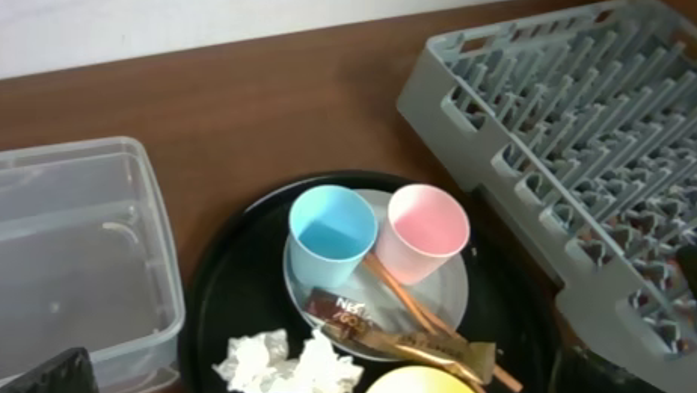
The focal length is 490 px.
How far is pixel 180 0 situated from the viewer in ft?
1.93

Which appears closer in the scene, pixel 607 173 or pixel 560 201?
pixel 560 201

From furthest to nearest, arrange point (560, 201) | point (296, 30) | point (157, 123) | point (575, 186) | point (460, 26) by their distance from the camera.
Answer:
point (460, 26), point (296, 30), point (575, 186), point (157, 123), point (560, 201)

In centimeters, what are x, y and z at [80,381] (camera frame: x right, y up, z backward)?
(-5.0, -3.4, -8.8)

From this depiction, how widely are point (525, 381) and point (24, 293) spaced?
0.46 meters

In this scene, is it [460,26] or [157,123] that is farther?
[460,26]

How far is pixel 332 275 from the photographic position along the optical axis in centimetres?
43.1

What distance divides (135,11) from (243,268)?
1.117 ft

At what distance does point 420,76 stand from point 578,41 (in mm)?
315

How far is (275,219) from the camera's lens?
0.51 metres

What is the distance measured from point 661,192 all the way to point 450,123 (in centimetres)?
30.3

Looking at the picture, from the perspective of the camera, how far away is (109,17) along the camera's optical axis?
1.831ft

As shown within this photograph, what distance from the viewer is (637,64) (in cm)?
78.7

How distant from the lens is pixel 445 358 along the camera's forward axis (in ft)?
1.34

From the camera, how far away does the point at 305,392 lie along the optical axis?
0.39 metres

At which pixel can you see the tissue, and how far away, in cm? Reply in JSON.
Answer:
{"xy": [281, 365], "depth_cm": 39.6}

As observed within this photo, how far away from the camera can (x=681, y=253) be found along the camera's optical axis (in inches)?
15.02

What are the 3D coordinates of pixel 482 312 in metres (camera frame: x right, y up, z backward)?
(0.136, -0.118, -0.506)
